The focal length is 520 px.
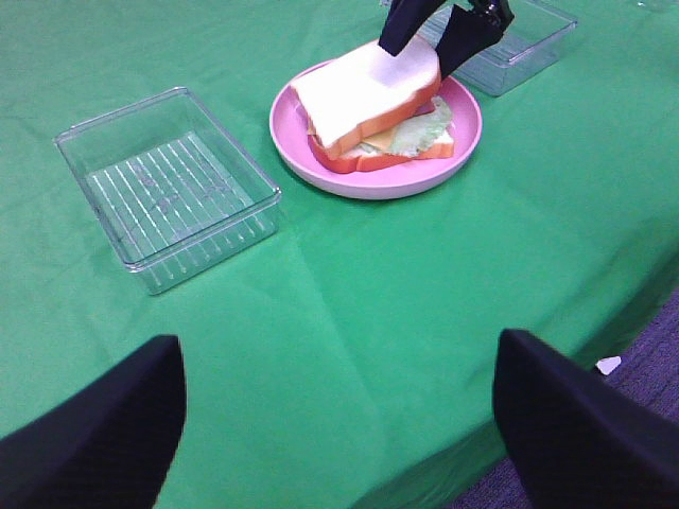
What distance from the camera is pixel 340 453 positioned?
1.131 ft

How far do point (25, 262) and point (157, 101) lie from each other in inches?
7.54

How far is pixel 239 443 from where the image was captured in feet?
1.15

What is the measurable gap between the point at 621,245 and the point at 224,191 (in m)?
0.36

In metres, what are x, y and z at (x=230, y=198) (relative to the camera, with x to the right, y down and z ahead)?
(-0.100, -0.031, 0.493)

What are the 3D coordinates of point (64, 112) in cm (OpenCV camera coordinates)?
(-30.3, -13.1, 58.6)

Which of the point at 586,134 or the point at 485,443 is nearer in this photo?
the point at 485,443

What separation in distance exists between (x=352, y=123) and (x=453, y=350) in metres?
0.22

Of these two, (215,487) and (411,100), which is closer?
(215,487)

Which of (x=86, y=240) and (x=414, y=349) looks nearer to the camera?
(x=414, y=349)

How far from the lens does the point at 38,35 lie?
696 mm

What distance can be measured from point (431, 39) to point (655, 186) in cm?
28.6

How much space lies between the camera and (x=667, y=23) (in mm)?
683

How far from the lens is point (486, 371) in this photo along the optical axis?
38.0cm

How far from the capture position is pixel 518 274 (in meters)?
0.43

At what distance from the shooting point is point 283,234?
18.28 inches

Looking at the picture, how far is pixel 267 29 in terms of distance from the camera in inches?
27.39

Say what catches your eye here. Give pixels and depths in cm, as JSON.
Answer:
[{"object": "plate", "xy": [463, 119], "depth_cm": 53.0}]
